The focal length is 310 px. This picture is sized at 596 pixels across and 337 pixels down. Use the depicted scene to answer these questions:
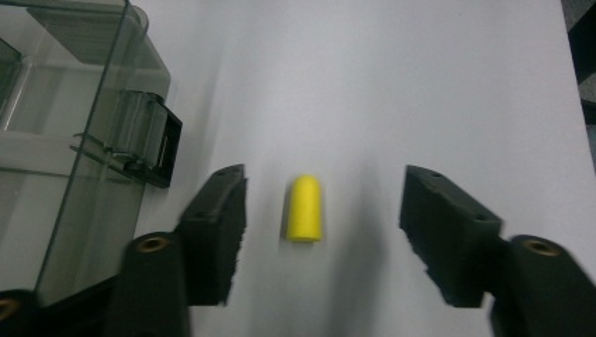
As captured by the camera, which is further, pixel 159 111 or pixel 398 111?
pixel 398 111

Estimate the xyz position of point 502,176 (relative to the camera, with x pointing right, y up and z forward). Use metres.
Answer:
(0.085, -0.003, 0.126)

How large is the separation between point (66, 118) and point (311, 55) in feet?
0.352

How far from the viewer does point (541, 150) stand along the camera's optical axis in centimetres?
13.0

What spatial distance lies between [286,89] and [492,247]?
0.099 m

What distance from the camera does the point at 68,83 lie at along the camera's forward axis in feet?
0.422

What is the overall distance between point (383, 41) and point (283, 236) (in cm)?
10.1

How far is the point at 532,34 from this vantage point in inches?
5.82

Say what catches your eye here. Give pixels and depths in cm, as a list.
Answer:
- small yellow foam cylinder (304,208): 10.8 cm

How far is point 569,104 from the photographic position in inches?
5.41

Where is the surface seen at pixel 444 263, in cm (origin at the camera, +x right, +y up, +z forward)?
(3.5, -2.2, 7.2)

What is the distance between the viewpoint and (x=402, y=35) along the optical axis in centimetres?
14.5

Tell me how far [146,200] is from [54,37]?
0.069 meters

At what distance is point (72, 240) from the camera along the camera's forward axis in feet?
0.252

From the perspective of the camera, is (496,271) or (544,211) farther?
(544,211)

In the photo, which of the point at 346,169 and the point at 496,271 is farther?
the point at 346,169

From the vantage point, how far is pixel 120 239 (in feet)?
0.333

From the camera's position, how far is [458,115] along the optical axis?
13.4 cm
